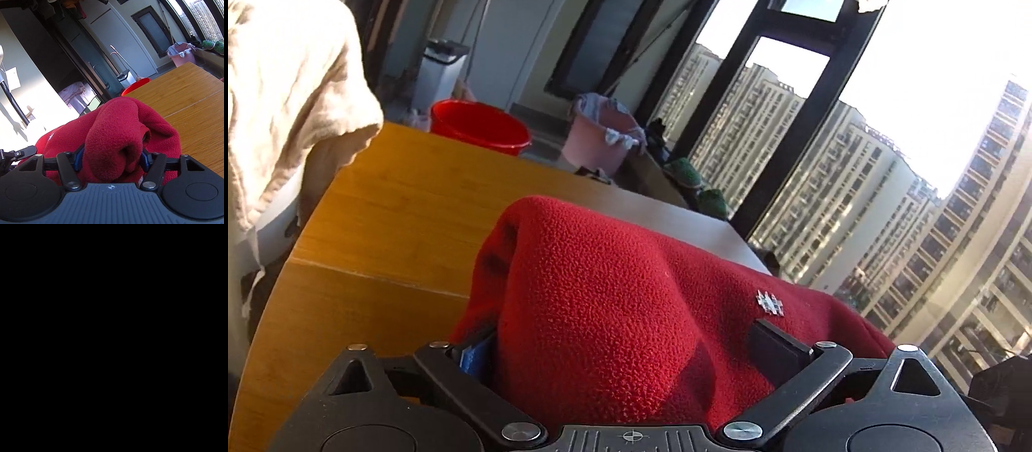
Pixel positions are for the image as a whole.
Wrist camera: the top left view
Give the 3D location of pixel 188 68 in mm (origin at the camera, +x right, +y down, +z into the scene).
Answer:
(259, -150, 366)

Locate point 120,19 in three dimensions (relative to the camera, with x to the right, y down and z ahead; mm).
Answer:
(156, -1708, 1929)

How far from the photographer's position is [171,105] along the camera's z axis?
0.896ft

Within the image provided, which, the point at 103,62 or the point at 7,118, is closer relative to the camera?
the point at 7,118

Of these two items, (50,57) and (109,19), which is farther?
(109,19)

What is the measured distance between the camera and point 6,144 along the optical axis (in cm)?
52.4

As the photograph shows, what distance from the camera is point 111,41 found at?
2198mm

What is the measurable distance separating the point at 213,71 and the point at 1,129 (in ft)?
6.472

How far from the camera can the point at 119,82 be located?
2.404 metres

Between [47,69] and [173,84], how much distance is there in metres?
1.789

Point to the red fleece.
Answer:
(116, 134)

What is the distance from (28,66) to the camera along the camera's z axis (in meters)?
0.823

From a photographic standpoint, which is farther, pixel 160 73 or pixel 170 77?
pixel 160 73

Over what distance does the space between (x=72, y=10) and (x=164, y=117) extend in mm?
1925

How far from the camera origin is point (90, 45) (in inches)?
87.69

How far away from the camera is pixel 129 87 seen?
1.371 m

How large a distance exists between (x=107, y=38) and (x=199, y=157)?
253.1 cm

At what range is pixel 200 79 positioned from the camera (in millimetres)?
273
